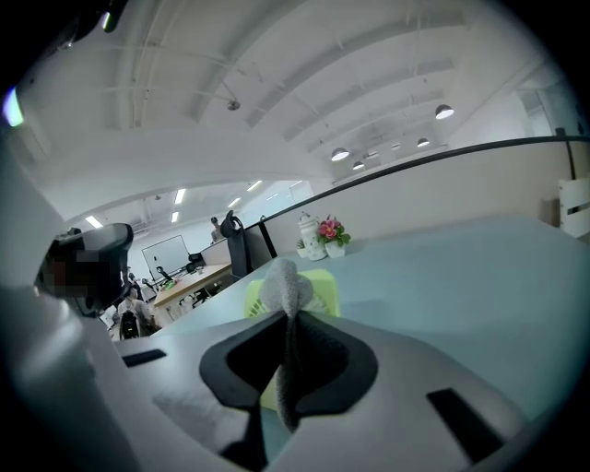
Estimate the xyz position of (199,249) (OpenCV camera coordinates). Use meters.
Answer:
(-3.653, 0.343, 4.703)

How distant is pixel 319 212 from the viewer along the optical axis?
0.66 m

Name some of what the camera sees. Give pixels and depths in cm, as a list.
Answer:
- grey cloth (278, 285): 11.3 cm

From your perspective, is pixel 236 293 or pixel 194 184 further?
pixel 194 184

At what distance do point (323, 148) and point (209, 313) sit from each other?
19.403ft

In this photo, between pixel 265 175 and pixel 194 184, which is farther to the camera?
pixel 265 175

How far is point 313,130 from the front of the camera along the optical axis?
3728 millimetres

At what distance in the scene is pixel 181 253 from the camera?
10.637 feet

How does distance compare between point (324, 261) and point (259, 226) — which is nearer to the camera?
point (324, 261)

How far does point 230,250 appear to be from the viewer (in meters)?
1.15

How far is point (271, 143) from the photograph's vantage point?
3.47 m

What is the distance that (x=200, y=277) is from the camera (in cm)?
114.0

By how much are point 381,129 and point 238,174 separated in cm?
560.5

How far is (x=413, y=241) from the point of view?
370 mm

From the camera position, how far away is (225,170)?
241.7cm

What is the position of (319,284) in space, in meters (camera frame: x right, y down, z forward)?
(0.026, 0.048, 0.148)

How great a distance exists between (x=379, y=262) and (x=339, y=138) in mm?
5664

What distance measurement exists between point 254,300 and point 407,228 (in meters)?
0.58
